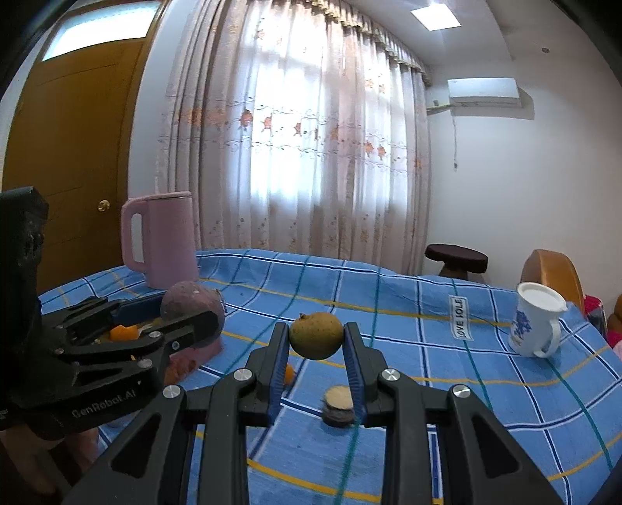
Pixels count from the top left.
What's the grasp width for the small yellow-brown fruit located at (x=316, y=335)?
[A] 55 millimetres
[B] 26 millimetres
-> B
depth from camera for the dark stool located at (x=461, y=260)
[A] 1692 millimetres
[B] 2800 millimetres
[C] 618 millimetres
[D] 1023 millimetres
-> A
